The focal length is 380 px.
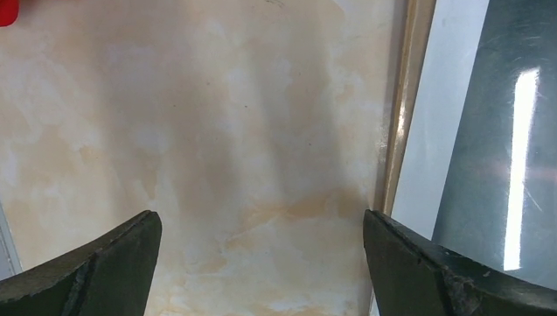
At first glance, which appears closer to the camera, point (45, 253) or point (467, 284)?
point (467, 284)

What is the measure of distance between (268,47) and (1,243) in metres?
0.167

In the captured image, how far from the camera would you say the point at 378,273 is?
0.133 metres

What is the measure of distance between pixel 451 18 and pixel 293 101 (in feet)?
0.203

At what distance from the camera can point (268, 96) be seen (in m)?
0.150

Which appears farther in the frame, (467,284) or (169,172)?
(169,172)

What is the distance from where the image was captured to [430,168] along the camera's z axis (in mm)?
144

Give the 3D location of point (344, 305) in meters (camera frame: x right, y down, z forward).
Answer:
(0.028, 0.063, 0.160)

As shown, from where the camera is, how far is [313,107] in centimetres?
14.8

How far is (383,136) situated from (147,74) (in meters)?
0.098

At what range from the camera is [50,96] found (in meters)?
0.165

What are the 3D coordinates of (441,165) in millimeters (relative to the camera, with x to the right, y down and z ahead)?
(60, 3, 143)

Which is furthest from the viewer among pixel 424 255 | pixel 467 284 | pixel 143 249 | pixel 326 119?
pixel 326 119

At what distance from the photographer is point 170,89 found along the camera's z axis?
0.510 ft

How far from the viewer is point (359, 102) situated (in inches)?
5.70

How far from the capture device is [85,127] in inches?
6.48

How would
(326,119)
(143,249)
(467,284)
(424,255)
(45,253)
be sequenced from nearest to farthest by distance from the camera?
(467,284)
(424,255)
(143,249)
(326,119)
(45,253)

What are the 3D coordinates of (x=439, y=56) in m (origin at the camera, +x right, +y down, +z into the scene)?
(0.057, -0.036, 0.137)

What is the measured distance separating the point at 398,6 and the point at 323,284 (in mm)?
112

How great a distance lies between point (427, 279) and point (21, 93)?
0.593 ft

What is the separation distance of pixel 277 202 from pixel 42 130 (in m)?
0.113

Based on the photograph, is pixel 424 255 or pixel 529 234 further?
pixel 529 234

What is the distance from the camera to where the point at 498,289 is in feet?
0.249
